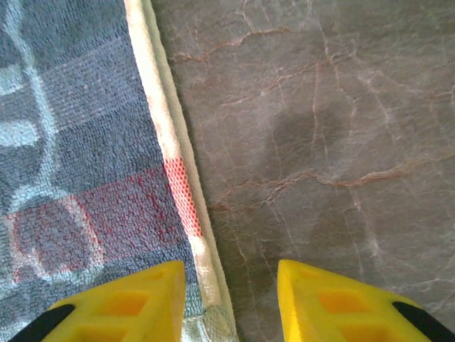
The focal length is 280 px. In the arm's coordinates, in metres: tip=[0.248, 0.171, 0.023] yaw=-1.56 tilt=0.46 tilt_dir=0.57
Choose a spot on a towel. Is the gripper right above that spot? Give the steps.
Towel: at (72, 142)
Spot straight below the gripper: (238, 262)
Error right in the picture ≈ -0.064 m
Error up in the picture ≈ 0.045 m
Picture right, in the arm's axes = (cos(yaw), sin(yaw)) = (cos(-1.56), sin(-1.56)) = (0.011, -1.000)
Picture up, in the arm's axes = (-sin(yaw), cos(yaw)) = (1.000, 0.011)
Move = error right * picture right + error up * picture up = -0.064 * (0.011, -1.000) + 0.045 * (1.000, 0.011) = (0.044, 0.064) m
Goal = tip + move = (0.248, 0.171) + (0.044, 0.064) = (0.292, 0.235) m
Distance to move = sqrt(0.044^2 + 0.064^2) = 0.078 m
Lined up (within 0.02 m)? 0.078 >= 0.02, so no
